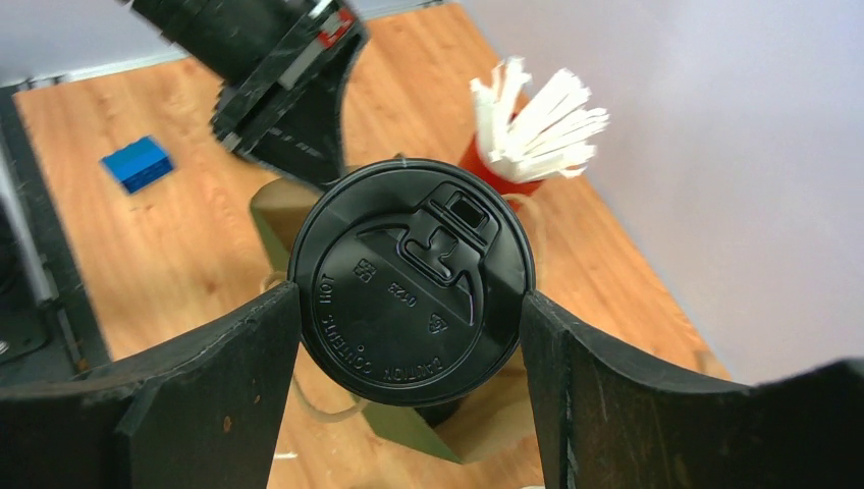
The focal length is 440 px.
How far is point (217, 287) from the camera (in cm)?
52.1
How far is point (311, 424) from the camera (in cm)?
48.9
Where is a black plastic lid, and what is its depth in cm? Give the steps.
Position in the image: (412, 267)
Opposite edges: (387, 161), (440, 401)
Size in pixels = sqrt((440 - 387)^2 + (401 - 161)^2) = 246 px
Actual size ≈ 8.2 cm
Distance = focal length * actual size / size in pixels = 440 * 8.2 / 246 = 14.7 cm
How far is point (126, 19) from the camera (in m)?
0.61
